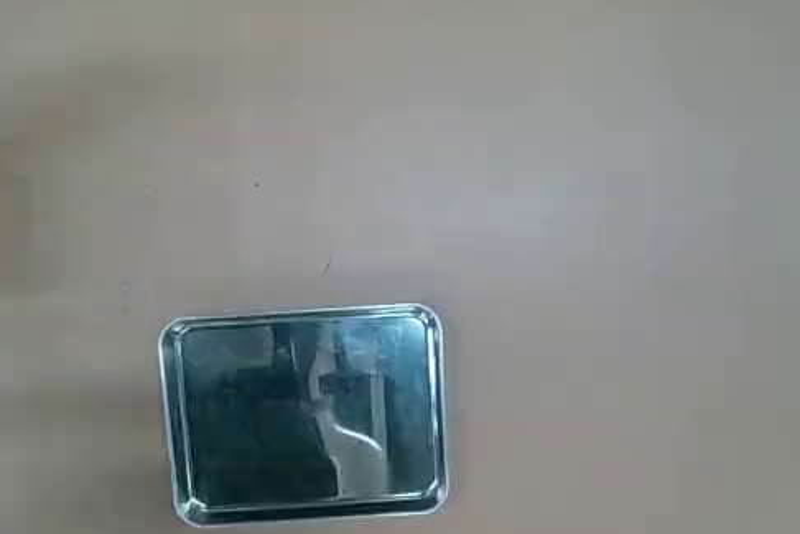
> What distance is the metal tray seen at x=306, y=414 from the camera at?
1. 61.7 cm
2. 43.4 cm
1.
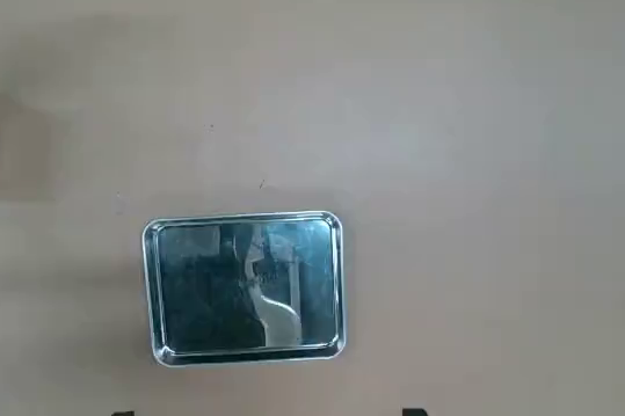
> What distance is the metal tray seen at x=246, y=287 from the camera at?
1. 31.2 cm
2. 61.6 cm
2.
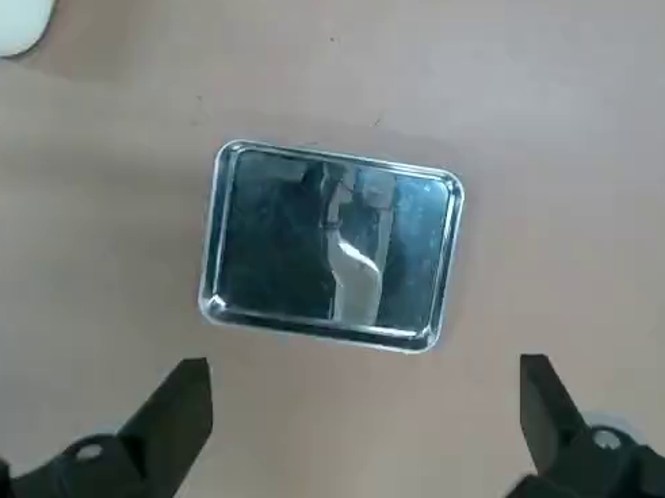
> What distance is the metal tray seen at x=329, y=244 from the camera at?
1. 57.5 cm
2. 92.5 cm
1.
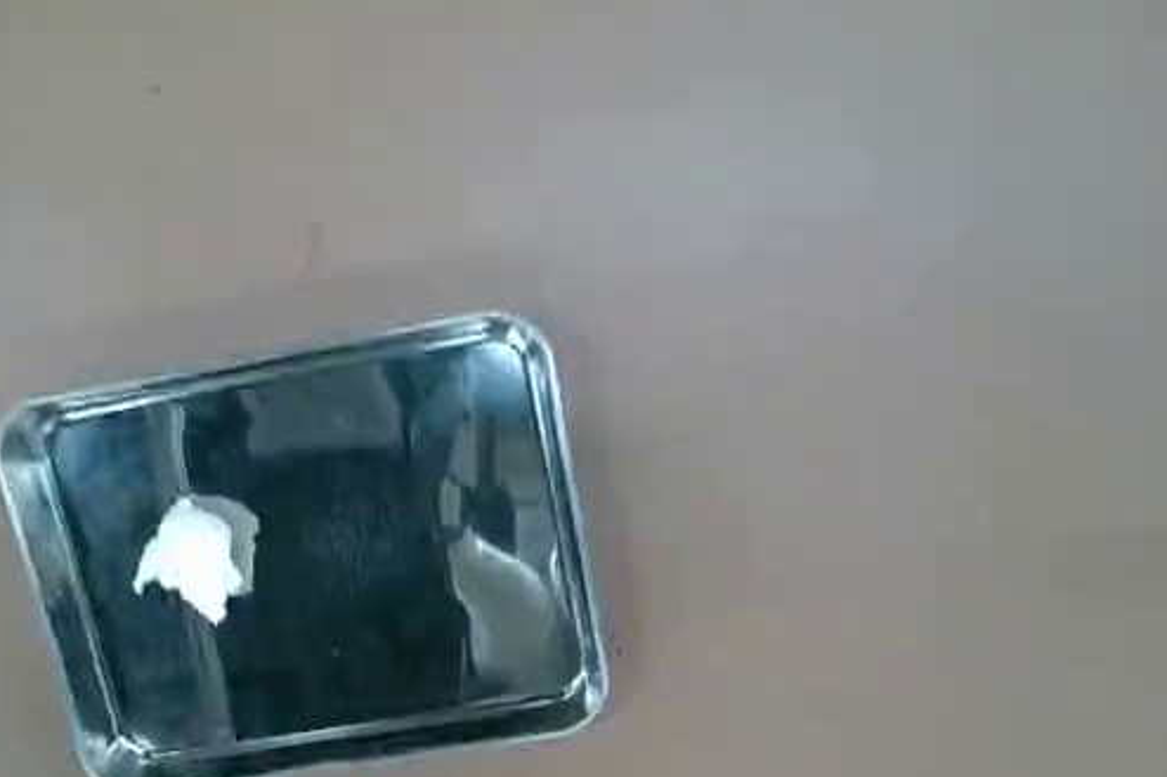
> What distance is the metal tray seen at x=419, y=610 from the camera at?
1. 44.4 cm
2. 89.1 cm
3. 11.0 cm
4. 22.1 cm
1.
